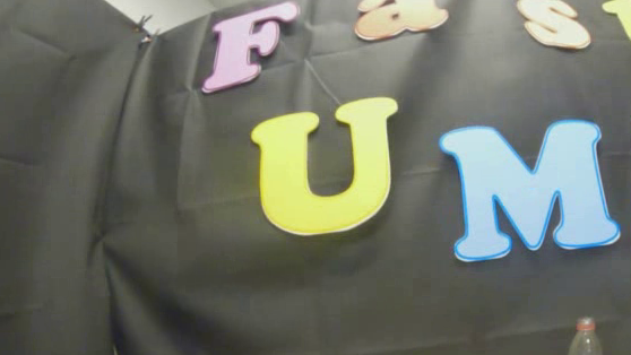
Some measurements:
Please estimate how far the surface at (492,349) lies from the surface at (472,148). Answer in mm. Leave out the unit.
487
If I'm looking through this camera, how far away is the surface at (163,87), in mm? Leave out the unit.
1122
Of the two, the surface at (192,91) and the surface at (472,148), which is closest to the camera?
surface at (472,148)
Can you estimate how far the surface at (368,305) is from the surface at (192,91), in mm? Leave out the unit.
868
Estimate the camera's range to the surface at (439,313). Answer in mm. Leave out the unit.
642
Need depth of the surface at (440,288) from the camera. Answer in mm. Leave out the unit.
657
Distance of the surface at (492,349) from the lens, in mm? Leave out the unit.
577
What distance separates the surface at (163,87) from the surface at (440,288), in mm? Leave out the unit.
1089
